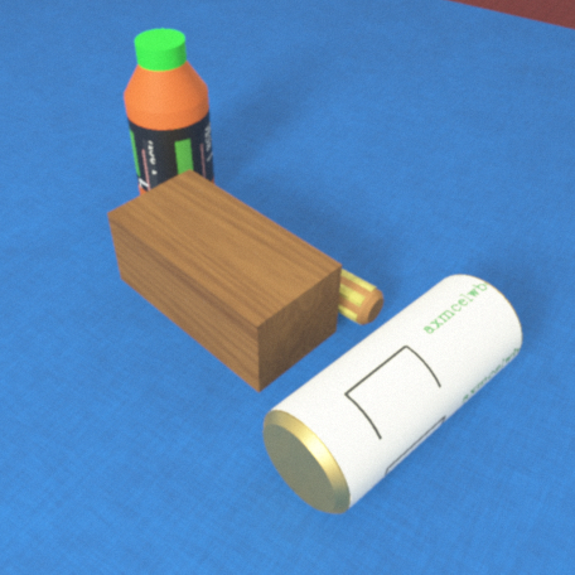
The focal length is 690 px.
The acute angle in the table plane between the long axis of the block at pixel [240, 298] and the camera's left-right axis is 44 deg.
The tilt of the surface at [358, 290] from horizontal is 9 deg.
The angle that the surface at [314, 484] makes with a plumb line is 0 deg.
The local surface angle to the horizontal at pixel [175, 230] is 0 deg.
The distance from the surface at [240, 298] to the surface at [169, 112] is 14 cm.
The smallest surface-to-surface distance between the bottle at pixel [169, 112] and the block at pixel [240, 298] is 2 cm.
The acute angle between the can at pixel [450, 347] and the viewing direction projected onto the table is 46 deg.
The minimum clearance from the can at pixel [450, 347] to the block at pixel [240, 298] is 3 cm.
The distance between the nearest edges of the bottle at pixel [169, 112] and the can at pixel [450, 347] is 17 cm.
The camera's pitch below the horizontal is 44 deg.
